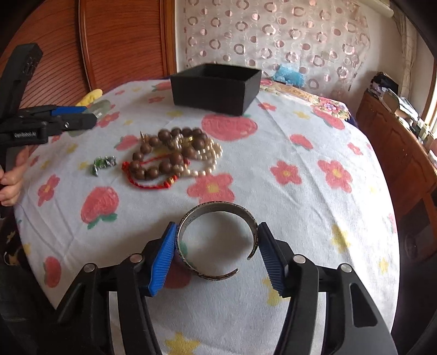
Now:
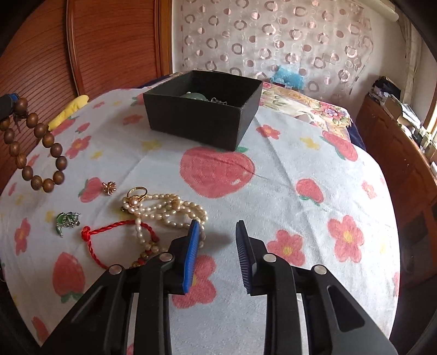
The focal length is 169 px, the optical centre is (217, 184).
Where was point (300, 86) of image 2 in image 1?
[300, 83]
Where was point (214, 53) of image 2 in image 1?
[217, 54]
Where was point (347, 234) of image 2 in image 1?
[336, 171]
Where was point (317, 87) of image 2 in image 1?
[317, 84]
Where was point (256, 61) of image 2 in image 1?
[258, 61]
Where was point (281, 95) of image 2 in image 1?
[281, 91]
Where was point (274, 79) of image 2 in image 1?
[275, 77]
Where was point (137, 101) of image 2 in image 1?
[157, 88]
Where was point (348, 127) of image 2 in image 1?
[347, 120]
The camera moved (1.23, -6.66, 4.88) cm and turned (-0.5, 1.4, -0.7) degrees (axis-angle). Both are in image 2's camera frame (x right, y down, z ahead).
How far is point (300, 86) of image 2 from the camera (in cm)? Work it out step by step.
Match in image 1: (300, 83)
Lens distortion: too large to triangulate
Depth by eye ≈ 146.5 cm
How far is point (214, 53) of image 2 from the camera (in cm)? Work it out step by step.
Match in image 1: (217, 54)
Lens distortion: too large to triangulate
Depth by eye ≈ 159.5 cm
